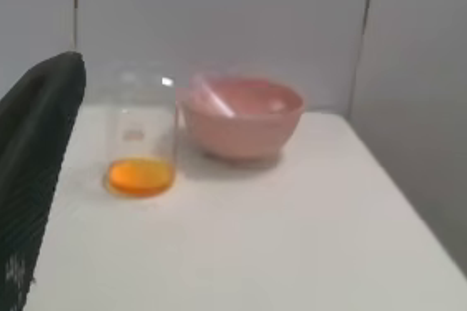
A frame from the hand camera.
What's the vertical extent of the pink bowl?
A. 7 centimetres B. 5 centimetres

A

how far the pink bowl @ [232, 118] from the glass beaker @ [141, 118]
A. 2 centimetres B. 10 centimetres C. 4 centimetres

B

